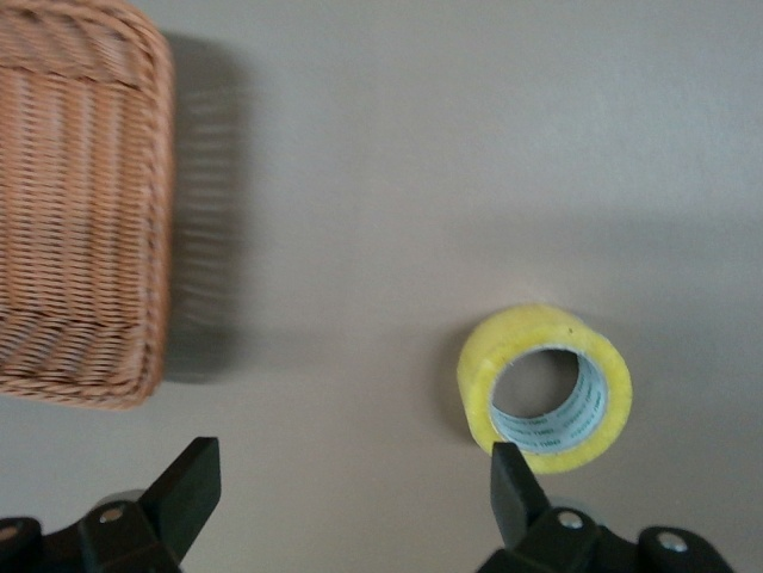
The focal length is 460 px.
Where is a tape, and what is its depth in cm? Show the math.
Position in the image: (560, 441)
Edges: (462, 354), (624, 423)
Apparent size = √((624 − 462)² + (423 − 354)²) = 176 px
True size ≈ 11.7 cm
Distance from the camera = focal length × true size ÷ apparent size = 460 × 11.7 ÷ 176 = 30.6 cm
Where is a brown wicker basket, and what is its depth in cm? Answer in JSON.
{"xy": [86, 65], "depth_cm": 29.3}
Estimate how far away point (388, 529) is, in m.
0.39
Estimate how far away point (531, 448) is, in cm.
32.1
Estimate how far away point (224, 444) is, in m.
0.37
